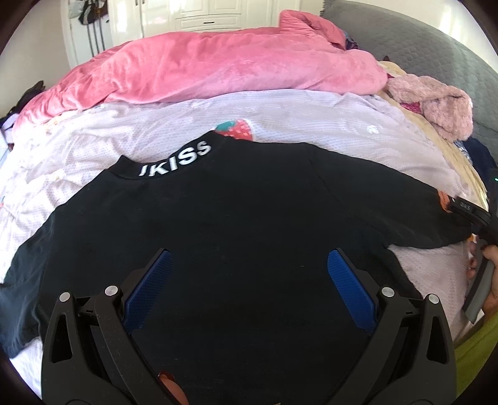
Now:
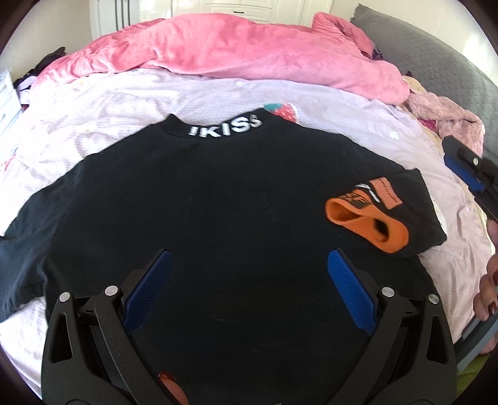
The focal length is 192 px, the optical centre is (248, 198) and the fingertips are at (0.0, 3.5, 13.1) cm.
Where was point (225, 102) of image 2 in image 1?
[178, 130]
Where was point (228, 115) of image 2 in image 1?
[180, 145]
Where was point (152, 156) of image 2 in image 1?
[106, 203]
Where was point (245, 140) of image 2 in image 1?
[193, 172]
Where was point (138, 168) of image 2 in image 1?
[95, 217]
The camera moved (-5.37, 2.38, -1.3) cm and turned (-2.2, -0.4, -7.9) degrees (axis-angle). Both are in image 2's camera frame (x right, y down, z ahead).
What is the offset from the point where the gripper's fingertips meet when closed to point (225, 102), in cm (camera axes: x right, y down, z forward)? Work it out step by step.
Match in image 1: (178, 130)
Lens distortion: too large to triangulate
Depth ≈ 27.6 cm
Right of the camera ≈ -3.7 cm
Down from the camera ≈ -15.2 cm
From the fingertips = (right, down, depth) - fingertips = (-3.7, -15.2, 27.6) - (0.0, 3.5, 13.1) = (-3.7, -18.7, 14.5) cm
Between the fingers? no
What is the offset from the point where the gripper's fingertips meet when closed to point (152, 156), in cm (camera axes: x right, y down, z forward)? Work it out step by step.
Match in image 1: (106, 203)
Lens distortion: too large to triangulate
Depth ≈ 19.2 cm
Right of the camera ≈ -10.9 cm
Down from the camera ≈ -4.7 cm
From the fingertips = (right, down, depth) - fingertips = (-10.9, -4.7, 19.2) - (0.0, 3.5, 13.1) = (-10.9, -8.2, 6.1) cm
Between the fingers? no
